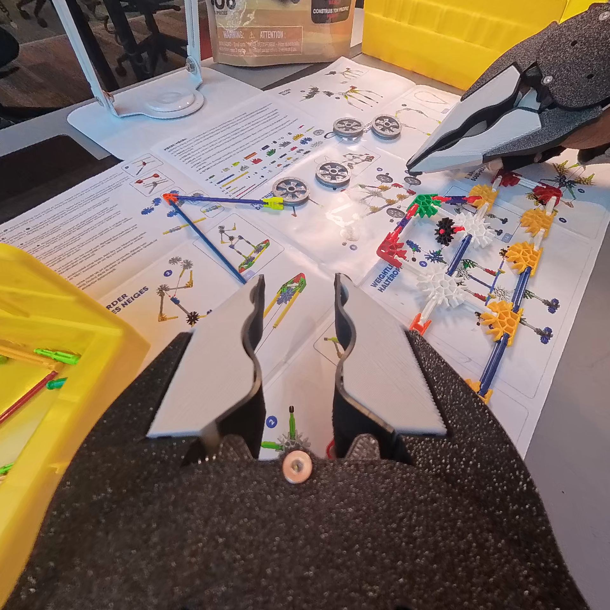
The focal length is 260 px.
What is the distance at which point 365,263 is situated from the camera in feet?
0.727

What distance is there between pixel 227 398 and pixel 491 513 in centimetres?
6.2

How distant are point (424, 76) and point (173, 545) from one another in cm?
58.9

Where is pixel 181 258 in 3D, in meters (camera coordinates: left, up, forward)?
(0.105, 0.040, 0.219)

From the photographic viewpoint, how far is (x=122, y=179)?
26.9cm

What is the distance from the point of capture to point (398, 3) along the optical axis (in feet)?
1.229

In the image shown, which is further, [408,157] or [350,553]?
[408,157]

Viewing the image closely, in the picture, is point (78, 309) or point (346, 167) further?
point (346, 167)

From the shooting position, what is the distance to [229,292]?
0.670 ft

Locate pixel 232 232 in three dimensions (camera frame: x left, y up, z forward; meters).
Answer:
(0.066, 0.066, 0.235)

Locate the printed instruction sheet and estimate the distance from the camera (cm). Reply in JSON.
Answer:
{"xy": [211, 138], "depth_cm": 31.1}

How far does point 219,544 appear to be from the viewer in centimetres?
4.2

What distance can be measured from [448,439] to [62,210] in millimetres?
346

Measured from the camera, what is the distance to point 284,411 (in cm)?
16.1

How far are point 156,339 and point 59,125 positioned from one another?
0.352m

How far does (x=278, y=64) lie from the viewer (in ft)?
1.398

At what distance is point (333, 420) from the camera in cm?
14.1
